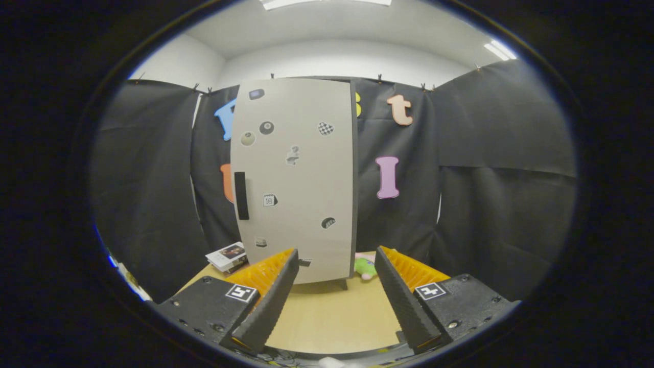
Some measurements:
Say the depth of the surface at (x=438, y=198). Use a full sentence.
The surface at (x=438, y=198) appears at a camera distance of 1010 millimetres.
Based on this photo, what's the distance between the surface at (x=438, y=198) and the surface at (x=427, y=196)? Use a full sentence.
From the surface at (x=438, y=198) to the surface at (x=427, y=196) it is 102 millimetres.
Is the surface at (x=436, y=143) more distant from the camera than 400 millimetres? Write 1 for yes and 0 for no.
1
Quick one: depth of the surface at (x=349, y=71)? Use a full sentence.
The photo places the surface at (x=349, y=71) at a depth of 906 millimetres.
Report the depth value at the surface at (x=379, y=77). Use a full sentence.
Looking through the camera, the surface at (x=379, y=77) is about 899 millimetres away.
